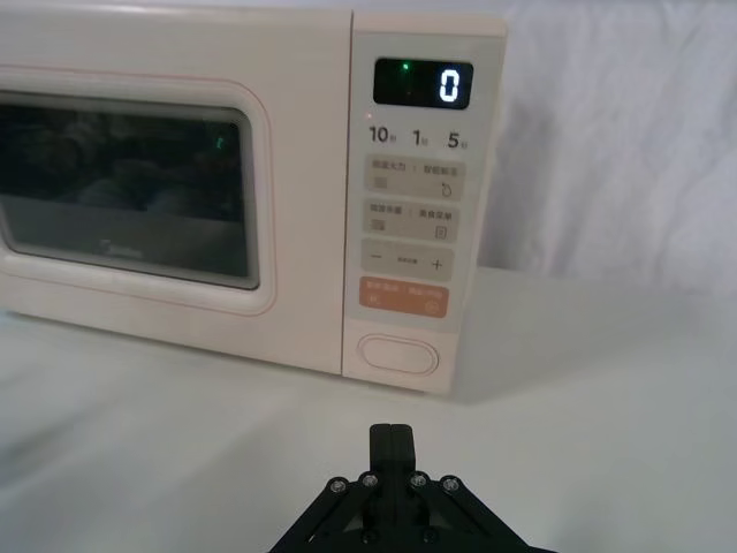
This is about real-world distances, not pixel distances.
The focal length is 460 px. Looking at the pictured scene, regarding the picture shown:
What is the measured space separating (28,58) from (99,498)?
276 mm

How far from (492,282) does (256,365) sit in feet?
0.97

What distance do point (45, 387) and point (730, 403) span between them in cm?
53.0

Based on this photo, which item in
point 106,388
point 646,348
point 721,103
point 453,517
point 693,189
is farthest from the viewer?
point 693,189

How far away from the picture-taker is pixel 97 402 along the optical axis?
1.058 ft

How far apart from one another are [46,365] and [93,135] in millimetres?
186

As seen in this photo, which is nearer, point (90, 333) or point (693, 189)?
point (90, 333)

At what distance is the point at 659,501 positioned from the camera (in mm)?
274

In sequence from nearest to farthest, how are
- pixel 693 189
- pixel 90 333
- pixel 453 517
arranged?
pixel 453 517
pixel 90 333
pixel 693 189

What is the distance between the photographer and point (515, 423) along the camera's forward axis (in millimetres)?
328

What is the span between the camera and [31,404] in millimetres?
317

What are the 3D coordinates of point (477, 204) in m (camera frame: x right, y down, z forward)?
(0.064, -0.044, 0.266)

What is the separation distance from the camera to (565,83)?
0.55 meters

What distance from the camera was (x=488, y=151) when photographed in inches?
9.98

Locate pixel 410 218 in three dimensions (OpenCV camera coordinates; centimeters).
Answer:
(2.6, -3.7, 27.8)

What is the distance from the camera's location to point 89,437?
295mm

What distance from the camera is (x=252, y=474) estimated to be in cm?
27.7

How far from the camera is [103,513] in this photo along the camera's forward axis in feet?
0.81

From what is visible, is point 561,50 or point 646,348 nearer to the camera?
point 646,348

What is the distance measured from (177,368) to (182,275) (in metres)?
0.08

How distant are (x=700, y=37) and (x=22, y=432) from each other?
2.405ft

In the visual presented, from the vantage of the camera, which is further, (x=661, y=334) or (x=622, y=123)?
(x=622, y=123)

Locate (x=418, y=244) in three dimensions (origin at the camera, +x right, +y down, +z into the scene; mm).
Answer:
(32, -22, 284)
